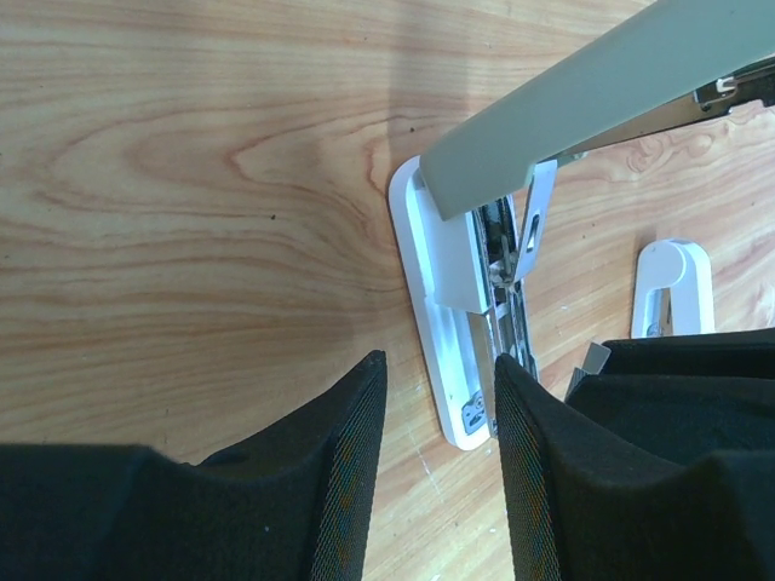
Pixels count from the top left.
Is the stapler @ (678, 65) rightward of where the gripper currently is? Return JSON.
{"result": true}
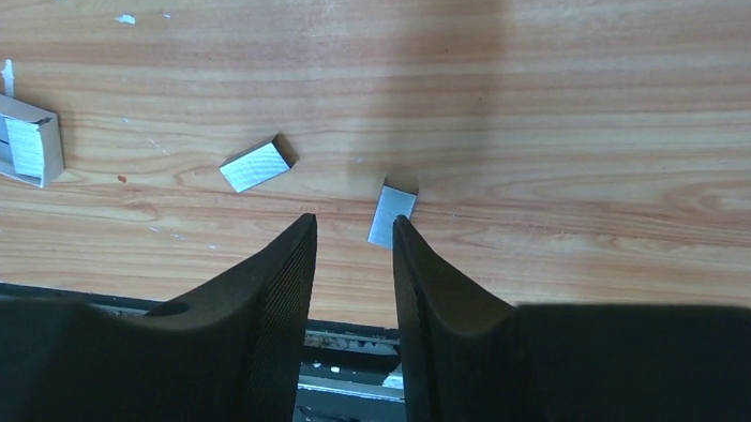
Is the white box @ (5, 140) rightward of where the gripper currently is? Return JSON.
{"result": false}
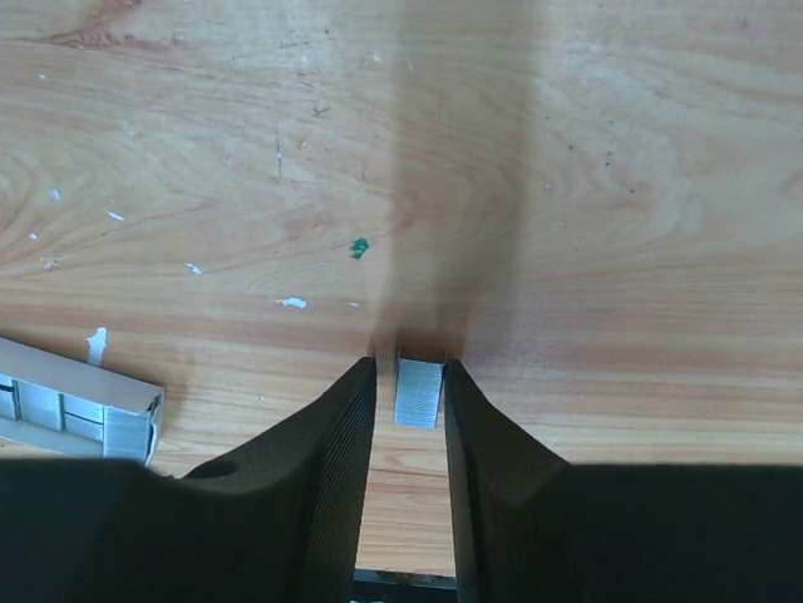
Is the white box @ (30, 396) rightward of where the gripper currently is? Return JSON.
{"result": false}
